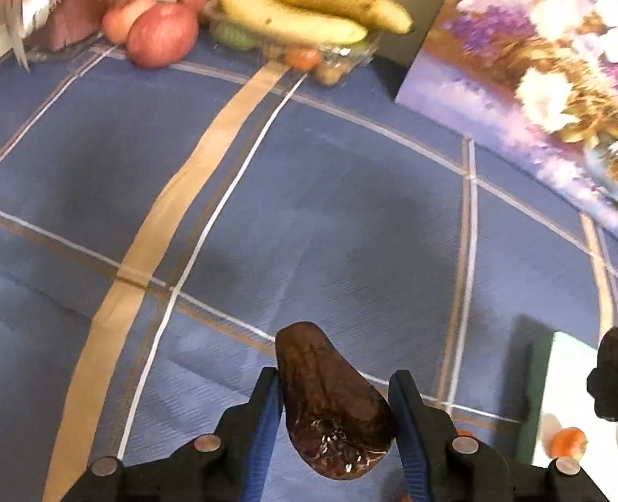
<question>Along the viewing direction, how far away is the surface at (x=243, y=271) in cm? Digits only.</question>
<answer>22</answer>
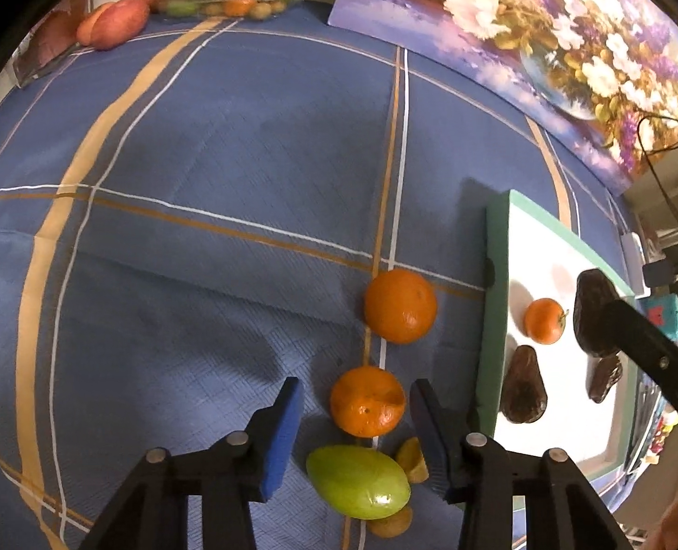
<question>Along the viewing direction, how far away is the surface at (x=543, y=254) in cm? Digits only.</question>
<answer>21</answer>
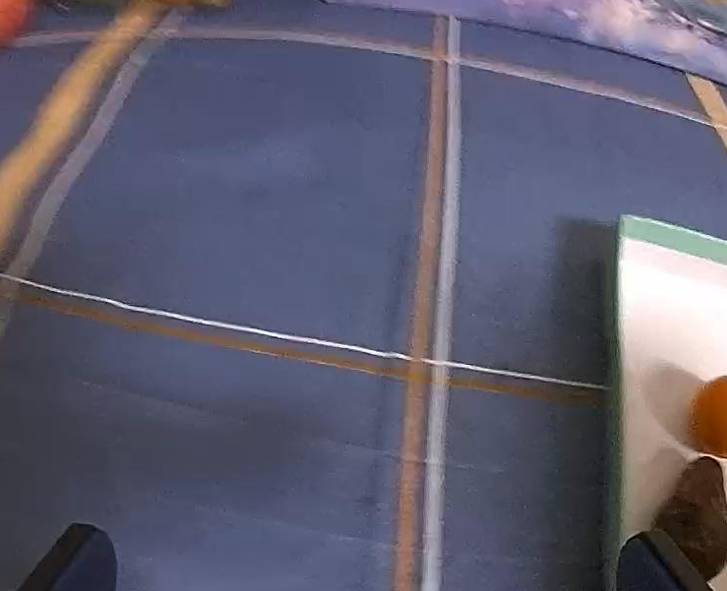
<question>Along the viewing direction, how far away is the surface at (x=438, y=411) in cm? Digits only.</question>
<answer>23</answer>
